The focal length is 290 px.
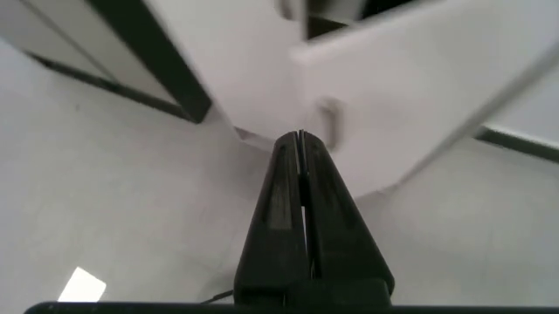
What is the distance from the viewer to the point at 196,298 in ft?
3.17

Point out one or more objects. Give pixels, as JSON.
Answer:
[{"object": "small white tag", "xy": [83, 283]}]

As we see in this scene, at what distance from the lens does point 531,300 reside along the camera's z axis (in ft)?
2.55

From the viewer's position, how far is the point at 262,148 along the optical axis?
1034 mm
